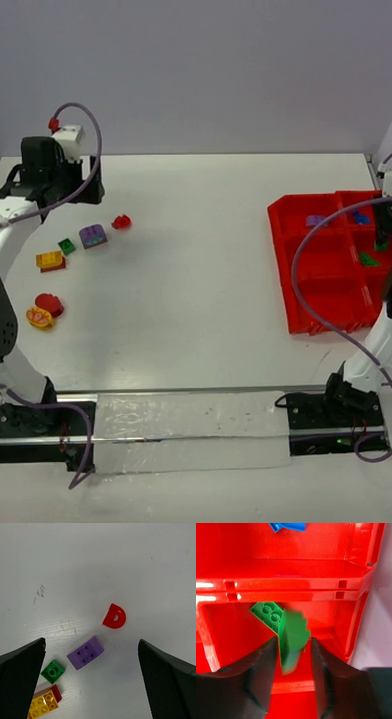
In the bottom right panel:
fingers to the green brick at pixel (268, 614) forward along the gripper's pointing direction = 5.8 cm
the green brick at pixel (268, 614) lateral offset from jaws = left by 3.6 cm
